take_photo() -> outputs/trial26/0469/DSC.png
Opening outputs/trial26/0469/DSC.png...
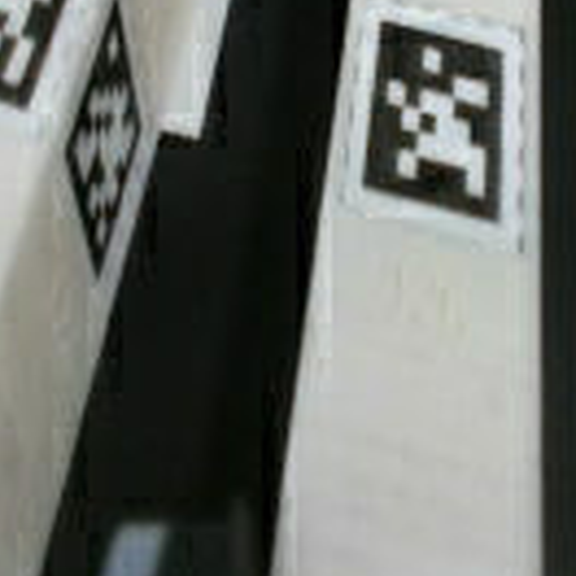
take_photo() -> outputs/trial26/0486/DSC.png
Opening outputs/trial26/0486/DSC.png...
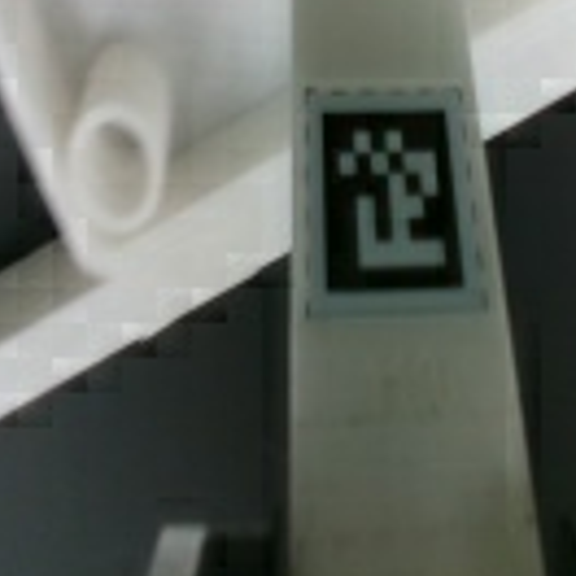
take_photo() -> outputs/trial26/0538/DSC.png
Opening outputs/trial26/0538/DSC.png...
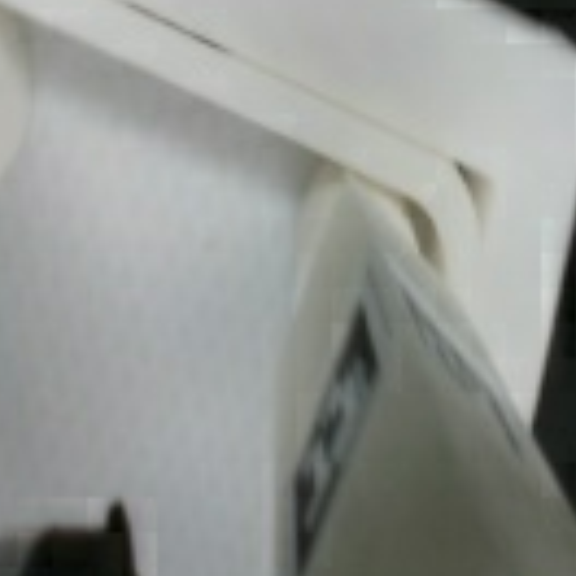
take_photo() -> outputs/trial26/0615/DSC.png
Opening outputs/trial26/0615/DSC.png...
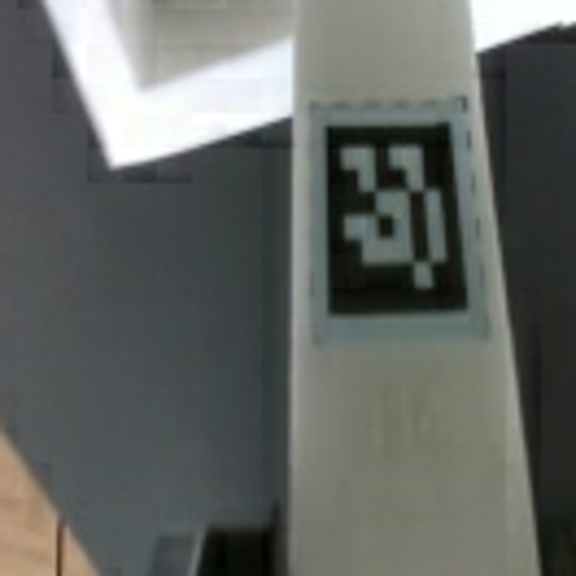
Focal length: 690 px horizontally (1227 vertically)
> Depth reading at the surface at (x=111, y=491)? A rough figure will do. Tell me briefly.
The depth at the surface at (x=111, y=491) is 18 inches.
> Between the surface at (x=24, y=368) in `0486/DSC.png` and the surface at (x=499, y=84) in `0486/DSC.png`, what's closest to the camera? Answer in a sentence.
Looking at the surface at (x=24, y=368) in `0486/DSC.png` and the surface at (x=499, y=84) in `0486/DSC.png`, the camera sits closer to the surface at (x=499, y=84) in `0486/DSC.png`.
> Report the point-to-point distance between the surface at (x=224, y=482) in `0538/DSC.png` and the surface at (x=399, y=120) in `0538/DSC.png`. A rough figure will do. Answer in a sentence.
In the real scene, the surface at (x=224, y=482) in `0538/DSC.png` and the surface at (x=399, y=120) in `0538/DSC.png` are separated by 3 inches, point to point.
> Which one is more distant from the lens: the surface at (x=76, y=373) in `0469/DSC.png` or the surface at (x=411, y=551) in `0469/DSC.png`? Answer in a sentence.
Of the surface at (x=76, y=373) in `0469/DSC.png` and the surface at (x=411, y=551) in `0469/DSC.png`, the more distant from the viewpoint is the surface at (x=76, y=373) in `0469/DSC.png`.
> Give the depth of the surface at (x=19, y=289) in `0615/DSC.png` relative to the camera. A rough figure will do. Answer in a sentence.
In camera coordinates, the surface at (x=19, y=289) in `0615/DSC.png` has a depth of 14 inches.
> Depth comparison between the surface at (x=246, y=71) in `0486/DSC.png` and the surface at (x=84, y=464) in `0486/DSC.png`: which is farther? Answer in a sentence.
Of the surface at (x=246, y=71) in `0486/DSC.png` and the surface at (x=84, y=464) in `0486/DSC.png`, the more distant from the viewpoint is the surface at (x=84, y=464) in `0486/DSC.png`.
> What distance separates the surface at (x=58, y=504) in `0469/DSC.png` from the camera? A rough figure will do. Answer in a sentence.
Looking through the camera, the surface at (x=58, y=504) in `0469/DSC.png` is about 5 inches away.
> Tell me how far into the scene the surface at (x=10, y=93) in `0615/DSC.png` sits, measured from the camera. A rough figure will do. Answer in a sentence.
From the lens, the surface at (x=10, y=93) in `0615/DSC.png` is about 12 inches away.
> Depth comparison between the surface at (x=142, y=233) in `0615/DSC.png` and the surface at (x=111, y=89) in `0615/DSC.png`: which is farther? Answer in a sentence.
Seen from the camera, of the surface at (x=142, y=233) in `0615/DSC.png` and the surface at (x=111, y=89) in `0615/DSC.png` the further one is the surface at (x=142, y=233) in `0615/DSC.png`.
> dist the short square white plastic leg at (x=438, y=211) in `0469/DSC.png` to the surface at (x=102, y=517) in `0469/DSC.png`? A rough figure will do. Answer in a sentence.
A straight line from the short square white plastic leg at (x=438, y=211) in `0469/DSC.png` to the surface at (x=102, y=517) in `0469/DSC.png` would be 2 inches long.
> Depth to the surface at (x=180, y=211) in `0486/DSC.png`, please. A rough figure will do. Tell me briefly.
The depth of the surface at (x=180, y=211) in `0486/DSC.png` is 11 inches.
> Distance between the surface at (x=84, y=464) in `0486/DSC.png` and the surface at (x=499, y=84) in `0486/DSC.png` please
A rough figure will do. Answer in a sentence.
The distance from the surface at (x=84, y=464) in `0486/DSC.png` to the surface at (x=499, y=84) in `0486/DSC.png` is 9 inches.
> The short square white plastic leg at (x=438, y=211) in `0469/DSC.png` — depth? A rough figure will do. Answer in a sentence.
Judging by eye, the short square white plastic leg at (x=438, y=211) in `0469/DSC.png` is 4 inches from the camera.
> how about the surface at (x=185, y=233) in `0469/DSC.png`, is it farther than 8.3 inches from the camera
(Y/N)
N.
